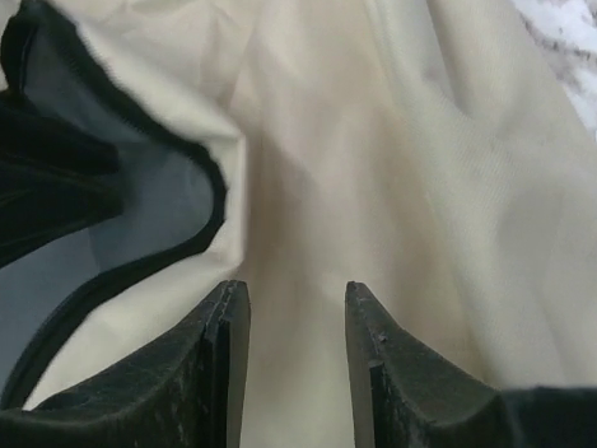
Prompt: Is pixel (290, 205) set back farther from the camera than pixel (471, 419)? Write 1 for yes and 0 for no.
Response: 1

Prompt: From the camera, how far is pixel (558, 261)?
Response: Around 191 mm

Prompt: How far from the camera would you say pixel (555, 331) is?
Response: Around 185 mm

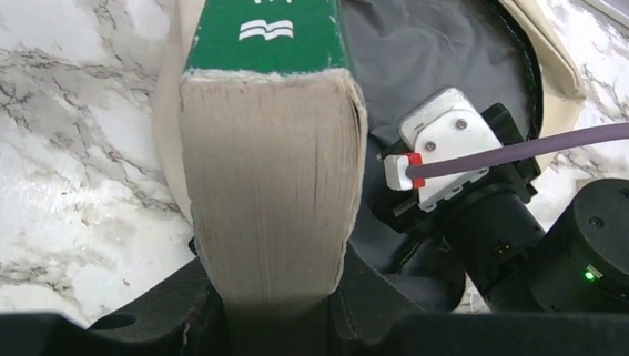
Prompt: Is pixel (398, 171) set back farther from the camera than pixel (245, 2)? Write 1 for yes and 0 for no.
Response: 1

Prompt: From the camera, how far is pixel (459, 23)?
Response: Around 427 mm

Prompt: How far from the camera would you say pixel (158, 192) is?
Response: Around 376 mm

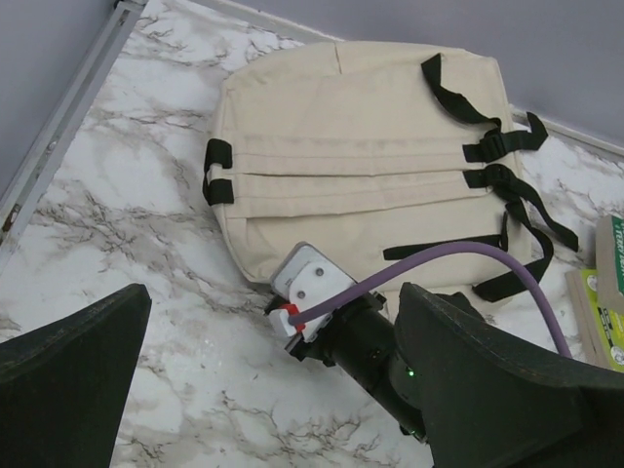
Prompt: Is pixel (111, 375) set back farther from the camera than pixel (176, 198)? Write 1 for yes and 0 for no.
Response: 0

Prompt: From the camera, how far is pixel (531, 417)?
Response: Around 70 mm

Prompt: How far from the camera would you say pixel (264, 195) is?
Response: Around 463 mm

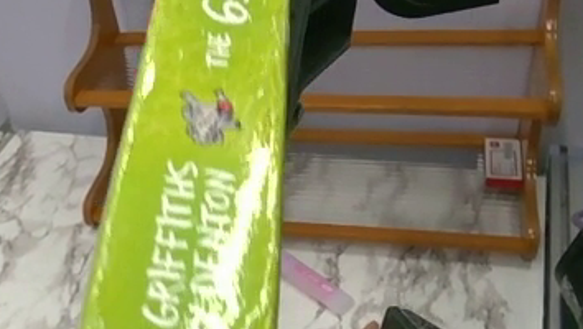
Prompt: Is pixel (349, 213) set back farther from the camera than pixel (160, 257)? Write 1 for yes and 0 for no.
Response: 1

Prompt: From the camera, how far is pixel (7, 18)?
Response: Around 941 mm

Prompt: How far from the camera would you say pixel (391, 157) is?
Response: Around 886 mm

